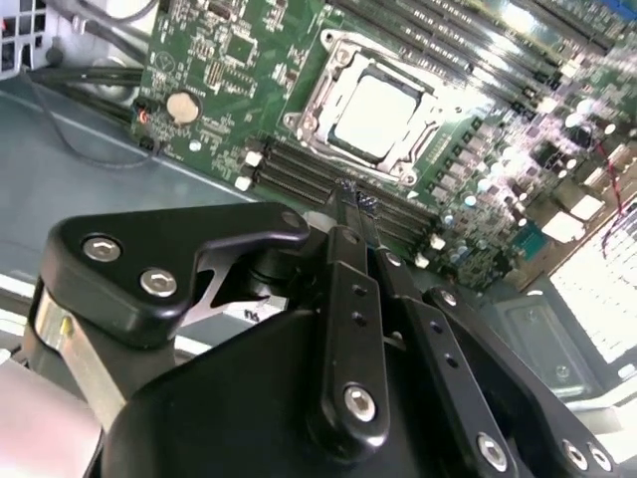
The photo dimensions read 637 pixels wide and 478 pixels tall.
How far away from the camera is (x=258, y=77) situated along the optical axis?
247 millimetres

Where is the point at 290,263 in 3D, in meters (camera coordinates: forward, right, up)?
(0.109, -0.007, -0.007)

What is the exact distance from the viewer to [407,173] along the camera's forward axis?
279 millimetres

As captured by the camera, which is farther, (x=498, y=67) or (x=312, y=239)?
(x=498, y=67)

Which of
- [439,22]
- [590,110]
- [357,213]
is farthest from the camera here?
[590,110]

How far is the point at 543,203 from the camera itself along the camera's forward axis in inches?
10.98

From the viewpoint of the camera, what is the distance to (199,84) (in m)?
0.251

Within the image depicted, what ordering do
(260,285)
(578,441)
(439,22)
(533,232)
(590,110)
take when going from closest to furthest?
(578,441) → (260,285) → (439,22) → (590,110) → (533,232)

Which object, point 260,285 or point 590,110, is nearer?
point 260,285

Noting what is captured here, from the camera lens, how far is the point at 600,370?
0.220m

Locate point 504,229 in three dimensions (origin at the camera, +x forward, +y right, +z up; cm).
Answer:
(30.2, 14.4, 0.6)

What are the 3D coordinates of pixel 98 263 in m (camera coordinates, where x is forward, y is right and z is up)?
(0.070, -0.039, -0.005)

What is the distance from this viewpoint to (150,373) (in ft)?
0.221

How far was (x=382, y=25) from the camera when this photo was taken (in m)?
0.225

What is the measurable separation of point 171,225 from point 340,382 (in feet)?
0.165

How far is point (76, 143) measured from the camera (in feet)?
0.809

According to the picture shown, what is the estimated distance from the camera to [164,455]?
0.050 metres

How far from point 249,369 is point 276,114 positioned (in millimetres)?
219

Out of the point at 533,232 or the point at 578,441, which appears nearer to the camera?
the point at 578,441

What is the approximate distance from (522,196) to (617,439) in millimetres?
151

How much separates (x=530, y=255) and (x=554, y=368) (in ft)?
0.332

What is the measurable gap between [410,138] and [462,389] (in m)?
0.210

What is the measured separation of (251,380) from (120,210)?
18.6 centimetres
